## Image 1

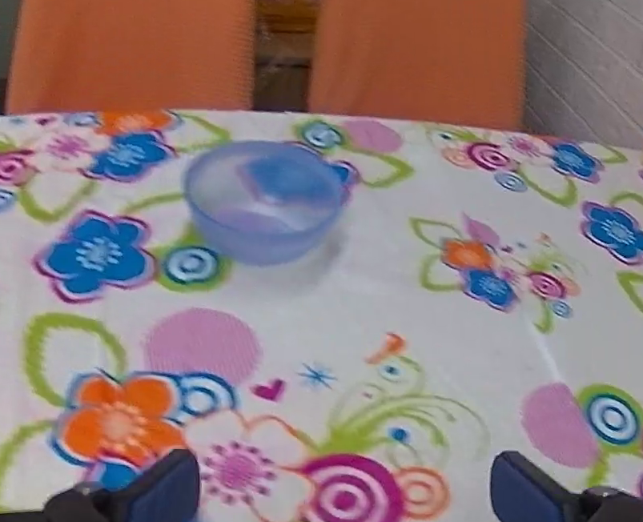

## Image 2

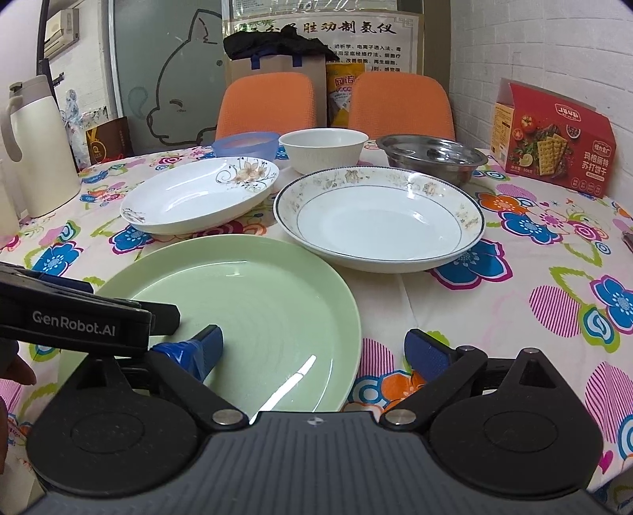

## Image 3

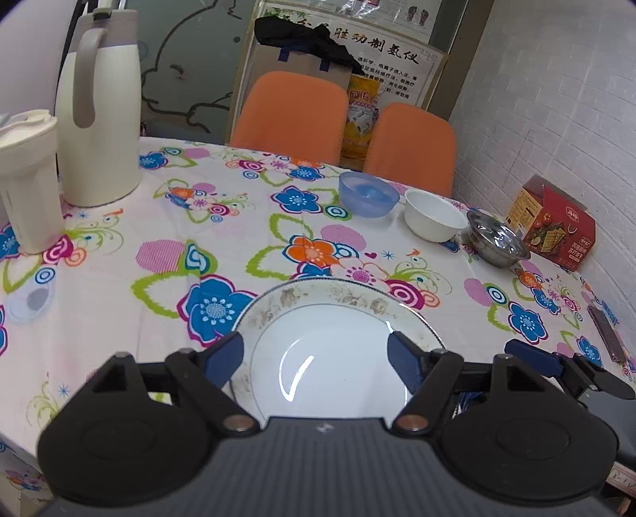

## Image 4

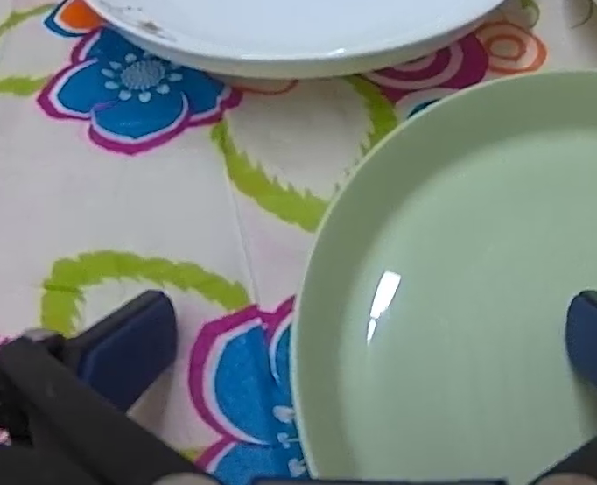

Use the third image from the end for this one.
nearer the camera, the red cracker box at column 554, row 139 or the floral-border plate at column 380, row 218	The floral-border plate
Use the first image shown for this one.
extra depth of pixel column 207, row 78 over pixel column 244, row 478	0.584 m
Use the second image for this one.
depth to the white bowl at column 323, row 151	0.321 m
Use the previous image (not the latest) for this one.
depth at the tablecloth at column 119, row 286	0.230 m
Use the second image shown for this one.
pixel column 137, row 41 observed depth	1.120 m
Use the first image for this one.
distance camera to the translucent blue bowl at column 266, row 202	0.427 m
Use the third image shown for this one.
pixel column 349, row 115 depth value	1.227 m
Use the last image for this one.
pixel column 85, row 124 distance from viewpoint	0.207 m
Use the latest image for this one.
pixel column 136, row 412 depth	0.151 m
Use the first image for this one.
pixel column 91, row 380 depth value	0.294 m
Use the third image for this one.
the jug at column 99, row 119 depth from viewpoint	0.236 m
